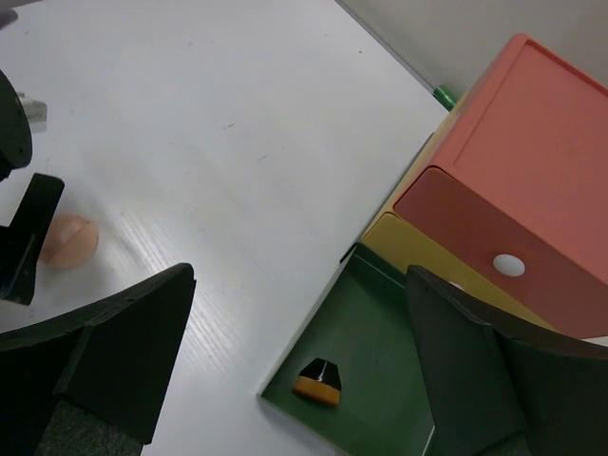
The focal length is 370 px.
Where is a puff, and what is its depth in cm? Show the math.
Position in the image: (68, 239)
Opposite edges: (62, 268), (80, 216)
Apparent span = sqrt((80 - 62)^2 + (268 - 216)^2) = 55 px
True span: about 5.6 cm
Depth = focal length * true span / apparent span = 370 * 5.6 / 55 = 37.7 cm
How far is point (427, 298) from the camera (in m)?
0.12
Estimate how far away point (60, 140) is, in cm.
43.2
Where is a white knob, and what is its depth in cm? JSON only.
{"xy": [508, 264], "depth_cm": 27.2}
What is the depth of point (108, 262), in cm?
38.8
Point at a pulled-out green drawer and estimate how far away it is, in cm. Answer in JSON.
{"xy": [380, 323], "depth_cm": 42.6}
